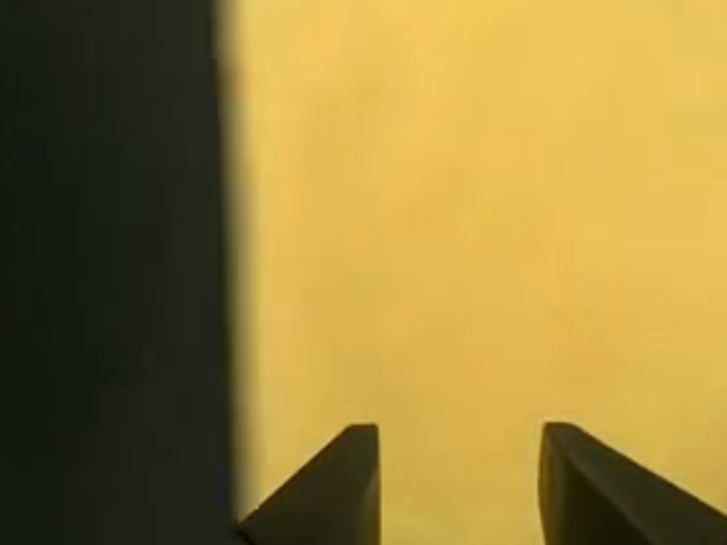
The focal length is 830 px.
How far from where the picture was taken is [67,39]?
0.740ft

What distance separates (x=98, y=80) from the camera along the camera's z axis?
216 mm

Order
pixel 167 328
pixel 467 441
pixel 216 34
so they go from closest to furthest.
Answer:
pixel 467 441
pixel 167 328
pixel 216 34

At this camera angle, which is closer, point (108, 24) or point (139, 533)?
point (139, 533)

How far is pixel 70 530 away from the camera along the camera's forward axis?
15.9cm

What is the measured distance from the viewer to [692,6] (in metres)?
0.186

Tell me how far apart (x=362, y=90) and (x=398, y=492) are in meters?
0.092

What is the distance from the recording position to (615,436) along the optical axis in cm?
14.3

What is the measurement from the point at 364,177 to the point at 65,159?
0.079 m

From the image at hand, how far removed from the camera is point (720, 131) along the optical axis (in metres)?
0.169

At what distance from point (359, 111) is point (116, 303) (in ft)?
0.224

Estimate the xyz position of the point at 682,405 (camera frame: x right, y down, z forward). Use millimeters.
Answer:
(56, 24, 143)

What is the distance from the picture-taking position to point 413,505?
141mm

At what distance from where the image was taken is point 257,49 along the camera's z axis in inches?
7.98

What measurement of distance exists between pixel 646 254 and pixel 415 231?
0.045 meters

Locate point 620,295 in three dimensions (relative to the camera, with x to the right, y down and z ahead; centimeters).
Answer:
(4.9, 0.4, 15.5)

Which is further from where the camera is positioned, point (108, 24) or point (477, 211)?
point (108, 24)

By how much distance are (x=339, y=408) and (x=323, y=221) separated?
4.1 cm

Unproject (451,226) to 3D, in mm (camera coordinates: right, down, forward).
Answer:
(18, -9, 168)

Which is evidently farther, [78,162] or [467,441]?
[78,162]

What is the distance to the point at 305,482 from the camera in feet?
0.278

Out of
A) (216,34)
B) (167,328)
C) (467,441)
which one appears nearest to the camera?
(467,441)

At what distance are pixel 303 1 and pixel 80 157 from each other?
6.6 centimetres
